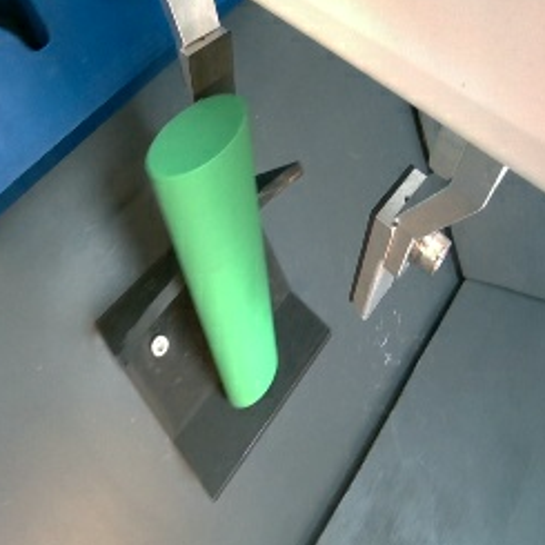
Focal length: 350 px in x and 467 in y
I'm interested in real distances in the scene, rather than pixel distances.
1. Any idea how far the spot at pixel (541, 192) is from the spot at pixel (497, 397)?
~16.6 centimeters
2. Any idea how far the spot at pixel (70, 388) is from the spot at pixel (167, 365)?
~5.6 centimeters
3. Any idea how far the spot at pixel (526, 514) is from the spot at pixel (454, 399)?
~8.9 centimeters
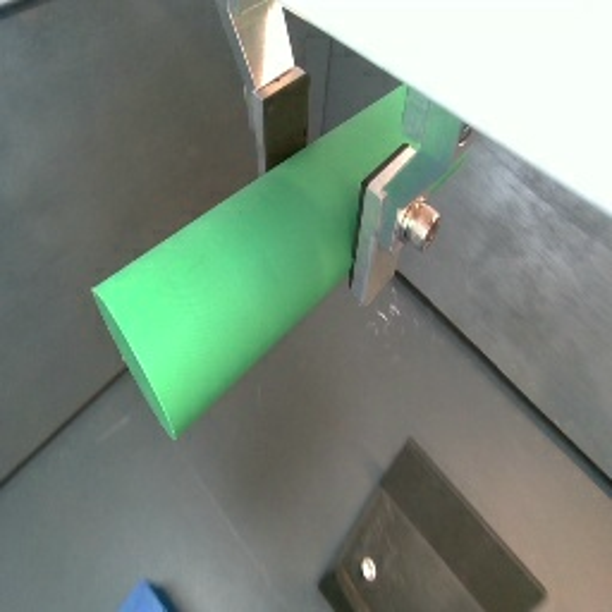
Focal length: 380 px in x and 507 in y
4. Any idea how far the spot at pixel (154, 426) is from the spot at pixel (517, 417)?
~33.4 centimeters
5. Any idea how far the spot at pixel (101, 467) is from the spot at pixel (264, 314)?
~25.2 centimeters
6. Any idea how far the spot at pixel (486, 323) is from the spot at pixel (63, 467)?
~38.9 centimeters
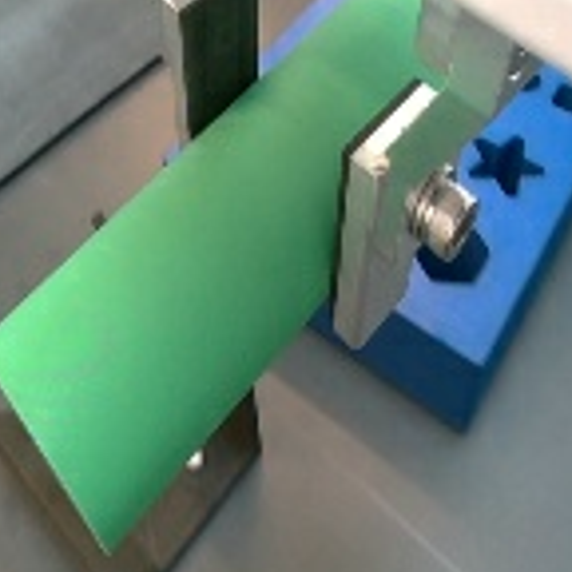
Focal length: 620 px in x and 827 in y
7. Any idea how far the spot at pixel (375, 522) is from the spot at pixel (566, 474)?
~10.6 centimeters
8. Any idea how far the spot at pixel (216, 482) is from the spot at pixel (522, 442)?
~17.3 centimeters
9. Any idea how far the spot at pixel (156, 450) is from the spot at pixel (450, 510)?
~25.7 centimeters
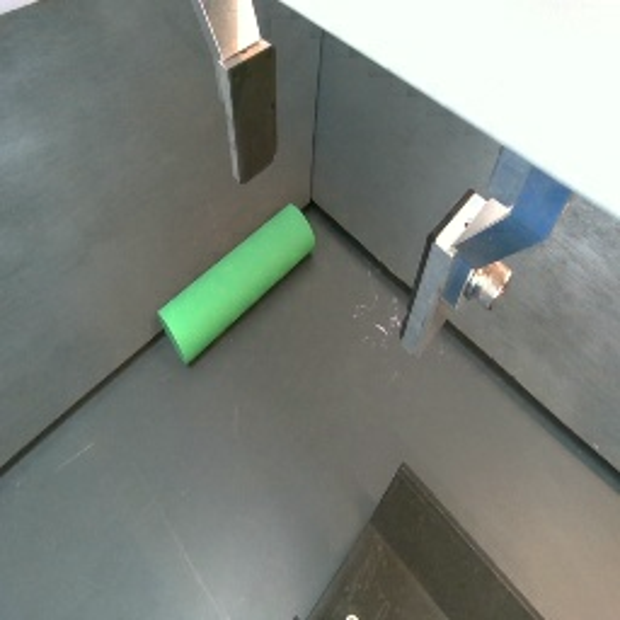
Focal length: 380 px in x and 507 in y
10. Any idea how far the spot at pixel (572, 596) is from the spot at pixel (420, 144)?
~28.9 centimeters
11. Any idea how far the spot at pixel (555, 248) is from the spot at pixel (422, 517)?
~19.4 centimeters
12. Any idea how far the spot at pixel (194, 255) is from the spot at pixel (403, 49)?
~30.0 centimeters
